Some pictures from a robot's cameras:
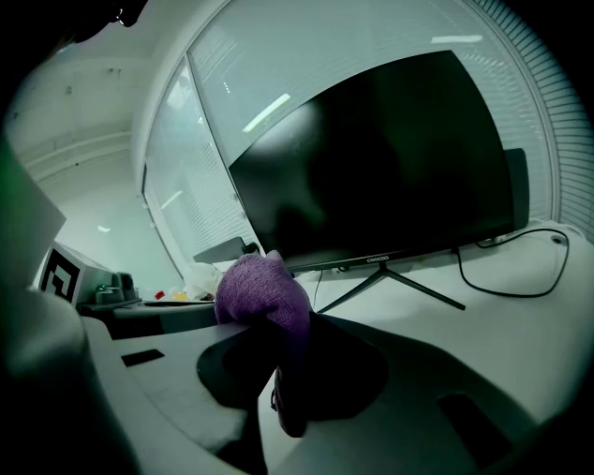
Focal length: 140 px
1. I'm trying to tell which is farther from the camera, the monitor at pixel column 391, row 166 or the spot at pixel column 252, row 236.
the spot at pixel column 252, row 236
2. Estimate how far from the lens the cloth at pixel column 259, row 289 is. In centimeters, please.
8.4 centimeters
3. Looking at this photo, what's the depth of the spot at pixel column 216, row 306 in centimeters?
8.8 centimeters
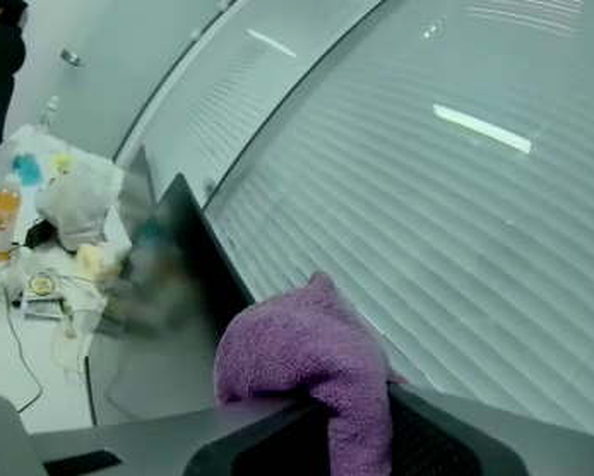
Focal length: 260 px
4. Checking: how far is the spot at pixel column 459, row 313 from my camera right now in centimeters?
21.4 centimeters
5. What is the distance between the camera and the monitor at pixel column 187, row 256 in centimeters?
21.7 centimeters
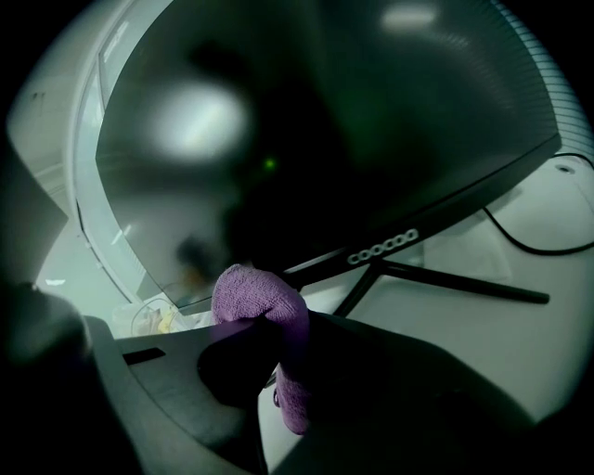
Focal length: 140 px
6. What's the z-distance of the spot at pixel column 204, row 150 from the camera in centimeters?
7.2 centimeters
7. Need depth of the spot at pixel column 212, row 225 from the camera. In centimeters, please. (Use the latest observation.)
9.7 centimeters
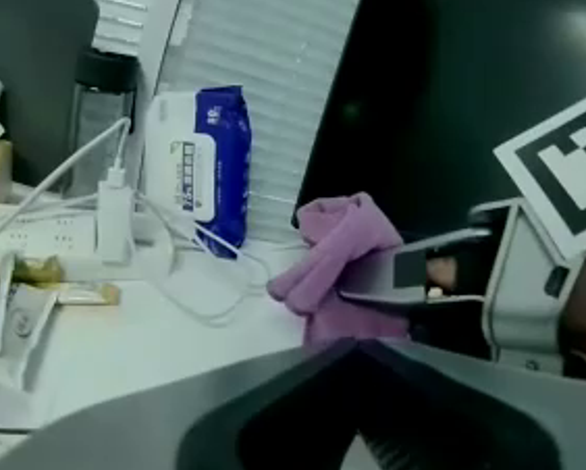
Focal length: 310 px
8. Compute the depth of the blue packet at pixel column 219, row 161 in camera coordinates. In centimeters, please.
33.6 centimeters
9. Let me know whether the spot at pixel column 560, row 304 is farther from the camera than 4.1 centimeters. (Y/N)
Y
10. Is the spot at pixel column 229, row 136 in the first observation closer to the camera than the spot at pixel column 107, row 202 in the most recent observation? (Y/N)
N
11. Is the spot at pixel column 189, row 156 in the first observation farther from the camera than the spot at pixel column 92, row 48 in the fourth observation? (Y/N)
Y
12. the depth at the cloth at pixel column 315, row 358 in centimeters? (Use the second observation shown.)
8.2 centimeters
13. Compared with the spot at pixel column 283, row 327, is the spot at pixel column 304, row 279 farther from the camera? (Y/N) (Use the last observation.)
N
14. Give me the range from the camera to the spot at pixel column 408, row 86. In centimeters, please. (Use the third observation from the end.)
35.2 centimeters
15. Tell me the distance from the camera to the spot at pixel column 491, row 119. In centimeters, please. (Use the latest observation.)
26.0 centimeters
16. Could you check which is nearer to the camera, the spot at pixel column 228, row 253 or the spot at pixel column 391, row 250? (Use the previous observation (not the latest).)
the spot at pixel column 391, row 250
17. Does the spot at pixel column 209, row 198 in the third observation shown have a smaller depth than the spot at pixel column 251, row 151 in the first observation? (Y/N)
Y
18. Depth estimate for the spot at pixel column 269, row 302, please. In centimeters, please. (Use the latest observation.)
35.0 centimeters
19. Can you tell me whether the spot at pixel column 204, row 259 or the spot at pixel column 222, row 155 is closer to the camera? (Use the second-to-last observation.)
the spot at pixel column 222, row 155
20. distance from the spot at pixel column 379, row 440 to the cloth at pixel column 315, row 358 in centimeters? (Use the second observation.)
4.3 centimeters
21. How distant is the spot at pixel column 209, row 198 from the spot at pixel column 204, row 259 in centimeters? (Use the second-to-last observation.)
6.1 centimeters
